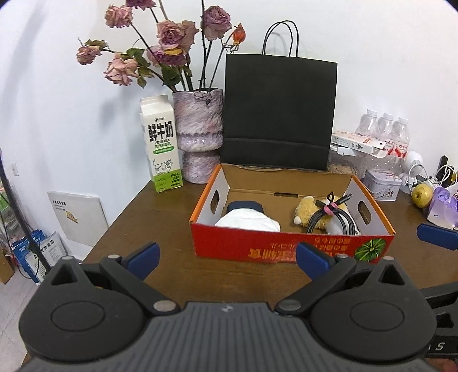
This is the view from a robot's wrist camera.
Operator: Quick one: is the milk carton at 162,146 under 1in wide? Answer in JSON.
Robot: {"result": false}
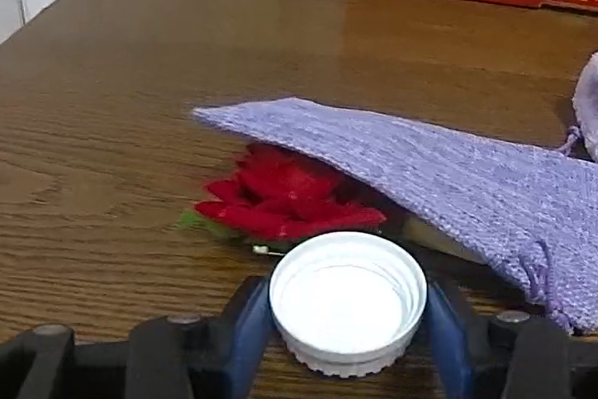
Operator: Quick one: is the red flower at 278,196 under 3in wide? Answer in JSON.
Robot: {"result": true}
